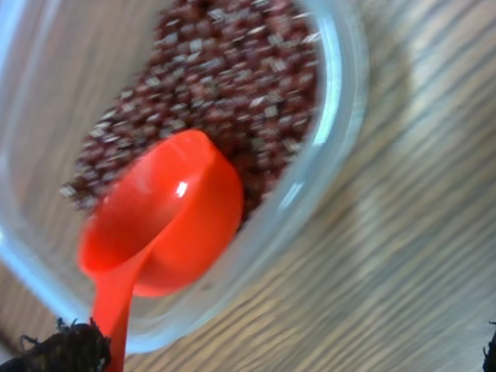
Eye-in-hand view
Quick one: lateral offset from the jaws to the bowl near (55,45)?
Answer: Should be 13.8 cm left.
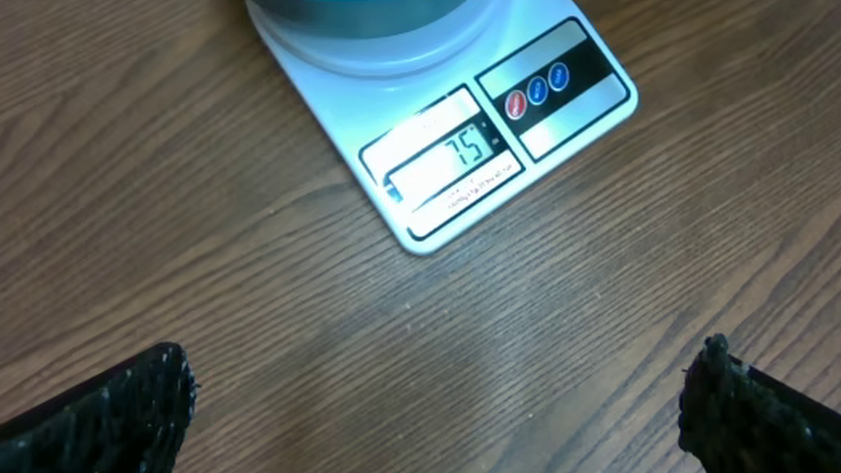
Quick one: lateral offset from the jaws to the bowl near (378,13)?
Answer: Should be 2.8 cm left.
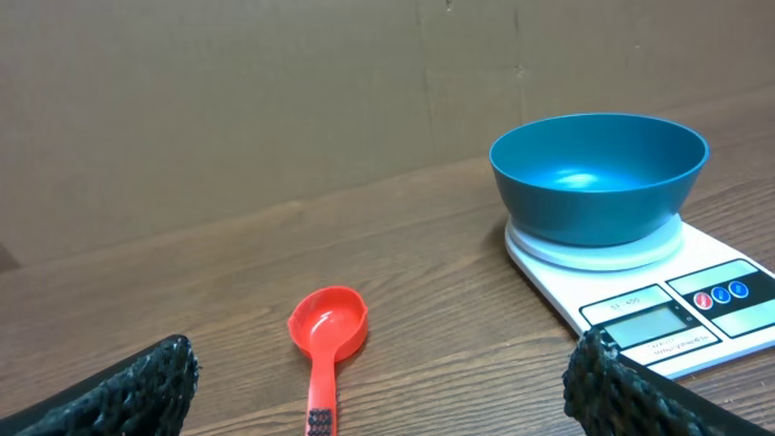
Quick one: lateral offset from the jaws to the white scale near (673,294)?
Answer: Should be 20.9 cm right.
